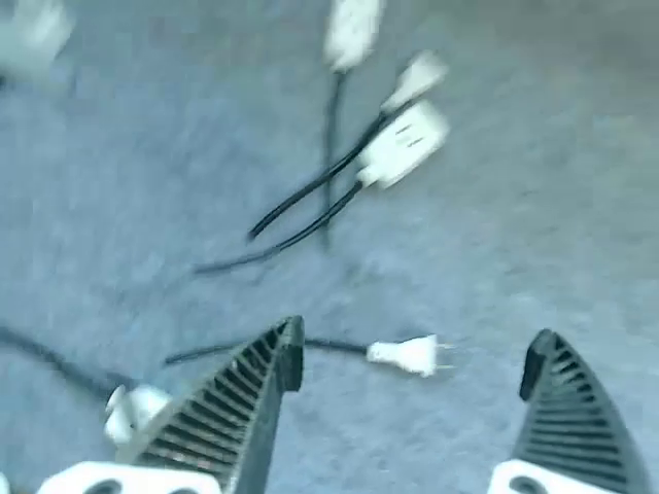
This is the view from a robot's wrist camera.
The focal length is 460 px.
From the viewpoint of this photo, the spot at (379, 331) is 0.300 m away.
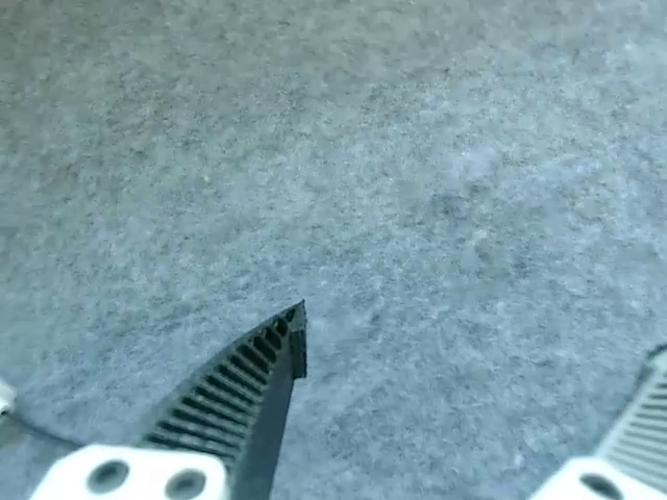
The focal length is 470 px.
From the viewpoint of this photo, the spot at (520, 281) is 0.203 m away.
